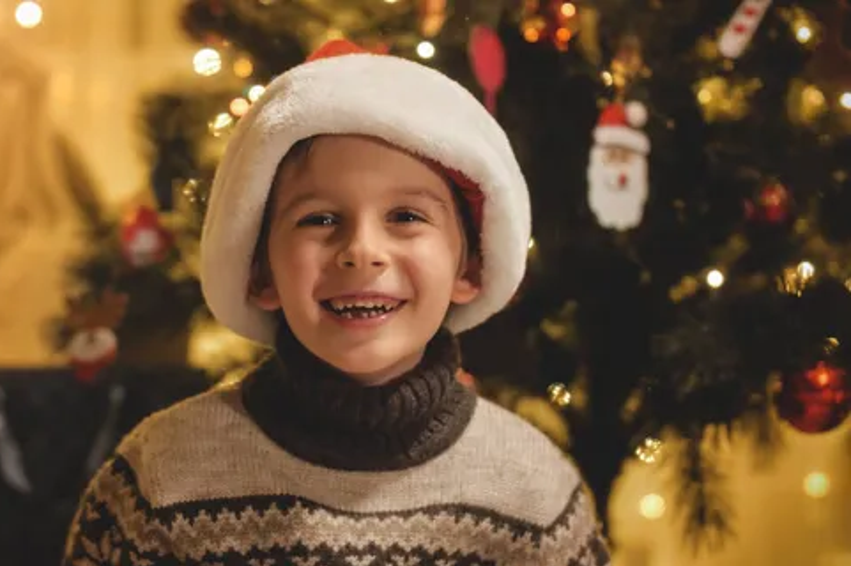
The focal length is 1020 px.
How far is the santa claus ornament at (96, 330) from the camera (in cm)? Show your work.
Edge pixels: (107, 289), (87, 381)
True size ≈ 12.5 cm
Size in the image = sqrt((107 - 87)^2 + (381 - 289)^2) = 94 px
Distance from the camera = focal length * true size / size in the image = 1020 * 12.5 / 94 = 135.6 cm
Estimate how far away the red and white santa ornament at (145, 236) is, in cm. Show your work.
Edge pixels: (144, 205), (144, 267)
True size ≈ 8.3 cm
Size in the image = 267 - 205 = 62 px
Distance from the camera = focal length * true size / size in the image = 1020 * 8.3 / 62 = 136.5 cm
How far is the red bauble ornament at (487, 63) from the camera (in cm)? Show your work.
Edge pixels: (478, 24), (495, 111)
True size ≈ 9.3 cm
Size in the image = sqrt((495 - 478)^2 + (111 - 24)^2) = 89 px
Distance from the camera = focal length * true size / size in the image = 1020 * 9.3 / 89 = 106.6 cm
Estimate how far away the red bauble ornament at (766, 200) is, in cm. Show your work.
Edge pixels: (744, 203), (790, 203)
True size ≈ 5.1 cm
Size in the image = 790 - 744 = 46 px
Distance from the camera = focal length * true size / size in the image = 1020 * 5.1 / 46 = 113.1 cm
